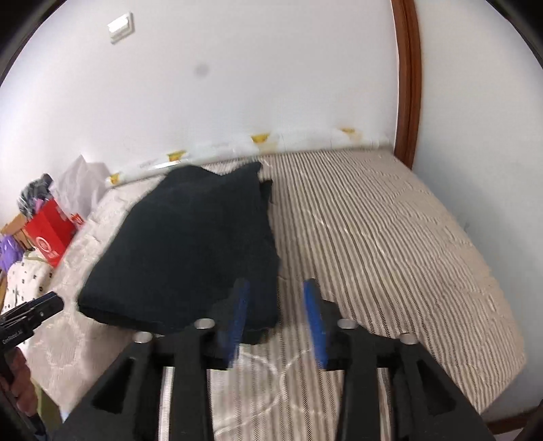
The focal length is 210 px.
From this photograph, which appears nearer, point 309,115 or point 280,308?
point 280,308

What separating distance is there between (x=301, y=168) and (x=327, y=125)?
22.8 centimetres

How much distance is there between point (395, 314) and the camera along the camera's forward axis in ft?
0.551

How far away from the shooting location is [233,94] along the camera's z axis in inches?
18.65

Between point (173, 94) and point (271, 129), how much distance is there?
0.308 metres

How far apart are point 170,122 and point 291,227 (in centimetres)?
49.9

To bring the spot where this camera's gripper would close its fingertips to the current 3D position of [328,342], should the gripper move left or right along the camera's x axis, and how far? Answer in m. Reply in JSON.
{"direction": "right", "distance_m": 0.019}

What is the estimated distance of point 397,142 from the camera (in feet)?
1.825

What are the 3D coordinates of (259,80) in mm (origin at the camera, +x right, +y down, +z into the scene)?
(-40, -404, 453)

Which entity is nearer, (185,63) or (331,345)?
(331,345)

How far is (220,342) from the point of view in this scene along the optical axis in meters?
0.068

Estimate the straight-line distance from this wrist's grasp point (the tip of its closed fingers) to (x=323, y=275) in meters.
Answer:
0.102

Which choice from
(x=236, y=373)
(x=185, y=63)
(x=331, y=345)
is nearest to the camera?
(x=331, y=345)

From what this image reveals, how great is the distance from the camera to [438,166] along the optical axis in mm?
436

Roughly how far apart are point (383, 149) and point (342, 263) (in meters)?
0.454

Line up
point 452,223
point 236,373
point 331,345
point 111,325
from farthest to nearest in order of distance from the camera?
point 452,223 > point 111,325 > point 236,373 > point 331,345

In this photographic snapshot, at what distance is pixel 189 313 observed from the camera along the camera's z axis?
0.583 ft

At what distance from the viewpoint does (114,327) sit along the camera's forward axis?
0.568 feet

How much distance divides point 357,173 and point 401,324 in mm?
313

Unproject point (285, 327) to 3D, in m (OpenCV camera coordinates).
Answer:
(0.009, 0.087, 0.175)

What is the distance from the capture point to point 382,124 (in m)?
0.537

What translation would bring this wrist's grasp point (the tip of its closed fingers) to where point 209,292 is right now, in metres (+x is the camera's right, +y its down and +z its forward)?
(-0.066, 0.024, 0.065)

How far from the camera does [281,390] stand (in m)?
0.130

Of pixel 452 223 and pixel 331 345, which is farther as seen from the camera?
pixel 452 223

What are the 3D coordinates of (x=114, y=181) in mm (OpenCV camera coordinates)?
(-520, -161, 522)

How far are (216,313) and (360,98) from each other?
65.4 centimetres

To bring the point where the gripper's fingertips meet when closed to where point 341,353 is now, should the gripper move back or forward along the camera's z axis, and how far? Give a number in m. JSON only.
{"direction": "back", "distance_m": 0.065}
